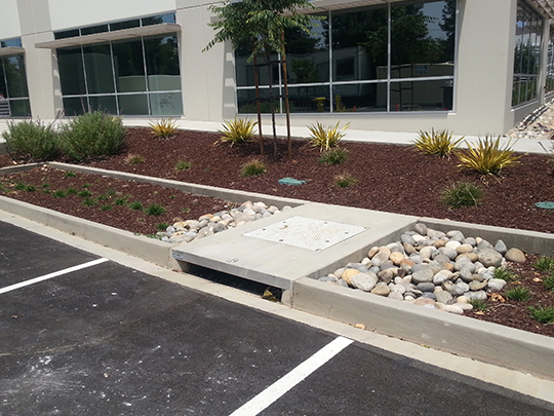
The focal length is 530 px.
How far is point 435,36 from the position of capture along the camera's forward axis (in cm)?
1286

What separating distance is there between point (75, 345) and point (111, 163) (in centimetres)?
870

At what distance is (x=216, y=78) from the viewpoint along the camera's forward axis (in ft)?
55.4

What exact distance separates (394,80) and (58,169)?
8.59m

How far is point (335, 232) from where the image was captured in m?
6.79

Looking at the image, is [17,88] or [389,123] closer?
[389,123]

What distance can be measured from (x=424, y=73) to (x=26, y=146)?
10074 mm

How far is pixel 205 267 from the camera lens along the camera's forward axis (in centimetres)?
618

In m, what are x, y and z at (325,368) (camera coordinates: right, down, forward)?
(0.37, 1.21, 4.01)

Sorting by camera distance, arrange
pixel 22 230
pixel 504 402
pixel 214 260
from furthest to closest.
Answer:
pixel 22 230
pixel 214 260
pixel 504 402

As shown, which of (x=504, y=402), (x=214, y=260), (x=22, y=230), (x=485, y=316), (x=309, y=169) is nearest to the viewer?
(x=504, y=402)

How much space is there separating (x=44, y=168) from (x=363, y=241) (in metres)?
9.25

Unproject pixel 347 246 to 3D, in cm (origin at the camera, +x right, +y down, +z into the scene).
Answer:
(83, 45, 623)

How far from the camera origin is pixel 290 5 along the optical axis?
33.2 feet

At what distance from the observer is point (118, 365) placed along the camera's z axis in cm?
408

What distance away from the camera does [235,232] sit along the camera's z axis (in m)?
7.01

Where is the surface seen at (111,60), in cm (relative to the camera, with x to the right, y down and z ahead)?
(-625, -557, 1966)

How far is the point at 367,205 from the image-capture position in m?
8.15

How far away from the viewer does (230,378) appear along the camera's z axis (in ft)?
12.8

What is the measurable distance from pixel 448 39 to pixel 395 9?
1540 mm

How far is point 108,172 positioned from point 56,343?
24.3ft

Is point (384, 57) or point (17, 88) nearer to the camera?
point (384, 57)
